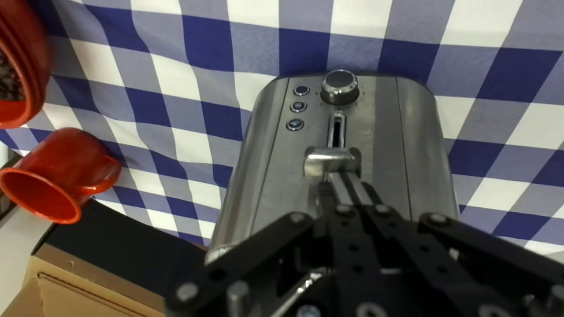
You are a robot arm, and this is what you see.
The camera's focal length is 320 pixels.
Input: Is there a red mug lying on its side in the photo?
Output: Yes, there is.
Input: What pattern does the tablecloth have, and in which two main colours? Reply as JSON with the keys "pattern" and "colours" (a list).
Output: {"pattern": "checkered", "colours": ["blue", "white"]}
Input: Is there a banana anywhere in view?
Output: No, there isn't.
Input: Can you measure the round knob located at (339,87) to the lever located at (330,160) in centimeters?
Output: approximately 6.8 cm
